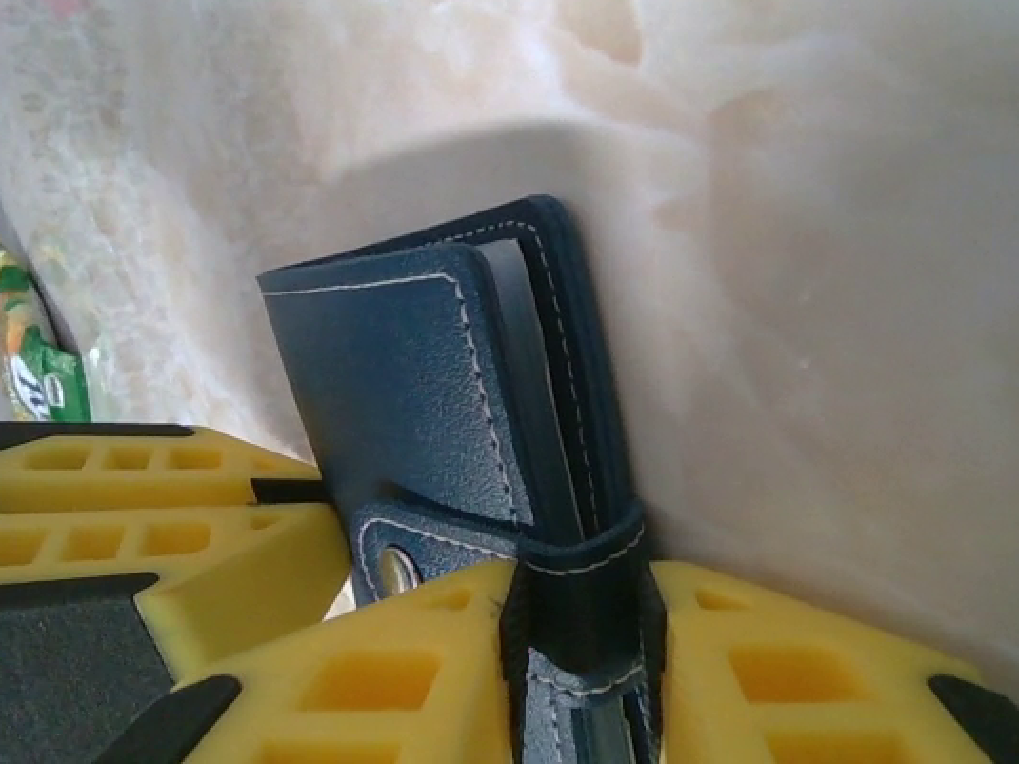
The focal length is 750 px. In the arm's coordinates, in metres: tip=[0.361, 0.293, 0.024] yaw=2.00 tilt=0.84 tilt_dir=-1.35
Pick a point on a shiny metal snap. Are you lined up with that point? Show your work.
Shiny metal snap: at (397, 572)
Spot straight below the gripper: (586, 598)
Offset right in the picture ≈ -0.035 m
Offset up in the picture ≈ -0.012 m, ignoring height (the point only appears above the landing spot because of the viewpoint)
Picture right, in the arm's axes = (cos(yaw), sin(yaw)) = (cos(2.00), sin(2.00)) = (-0.416, 0.909)
Picture up, in the arm's axes = (-sin(yaw), cos(yaw)) = (-0.909, -0.416)
Move = offset right × picture right + offset up × picture up = -0.035 × (-0.416, 0.909) + (-0.012) × (-0.909, -0.416) = (0.025, -0.027) m
New position = tip + move = (0.361, 0.293) + (0.025, -0.027) = (0.386, 0.266) m
Length of the move = √(0.025² + (-0.027)²) = 0.037 m
Lined up (within 0.02 m)? 0.037 ≥ 0.02, so no
